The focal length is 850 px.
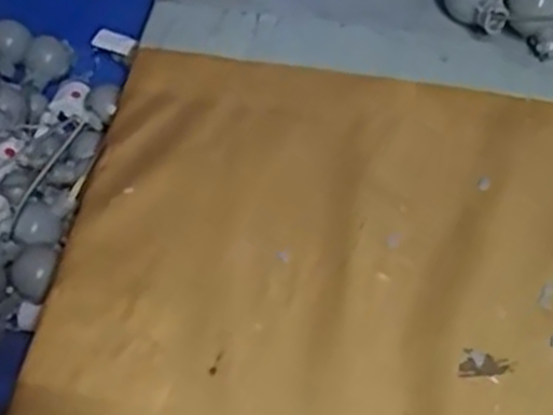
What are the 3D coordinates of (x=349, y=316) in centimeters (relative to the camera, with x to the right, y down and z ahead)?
(3.8, 5.6, 43.6)

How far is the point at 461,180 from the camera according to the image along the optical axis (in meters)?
0.481

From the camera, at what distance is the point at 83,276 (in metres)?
0.461

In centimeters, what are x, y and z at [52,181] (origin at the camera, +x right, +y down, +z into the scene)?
(-15.5, -1.7, 63.0)

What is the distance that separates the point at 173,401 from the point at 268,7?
0.284 meters

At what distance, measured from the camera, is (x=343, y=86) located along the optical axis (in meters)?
0.531

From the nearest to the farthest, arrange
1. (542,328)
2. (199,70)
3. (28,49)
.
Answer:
(542,328) → (199,70) → (28,49)

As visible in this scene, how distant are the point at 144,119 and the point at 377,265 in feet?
0.566

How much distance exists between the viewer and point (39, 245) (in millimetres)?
596

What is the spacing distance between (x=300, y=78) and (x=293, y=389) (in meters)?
0.211

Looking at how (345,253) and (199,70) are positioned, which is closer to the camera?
(345,253)

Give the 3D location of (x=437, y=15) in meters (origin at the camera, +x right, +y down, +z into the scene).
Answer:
(0.109, -0.128, 0.572)

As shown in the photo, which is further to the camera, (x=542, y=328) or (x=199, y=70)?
(x=199, y=70)

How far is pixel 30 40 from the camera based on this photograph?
75.4 centimetres

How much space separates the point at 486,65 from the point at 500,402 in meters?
0.241

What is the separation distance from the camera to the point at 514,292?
1.432 ft

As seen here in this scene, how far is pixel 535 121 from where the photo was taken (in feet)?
1.691

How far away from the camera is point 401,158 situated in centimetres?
48.9

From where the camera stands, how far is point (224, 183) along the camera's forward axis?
49.2 centimetres

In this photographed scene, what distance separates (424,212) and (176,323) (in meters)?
0.146

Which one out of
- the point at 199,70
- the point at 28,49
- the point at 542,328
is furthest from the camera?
the point at 28,49
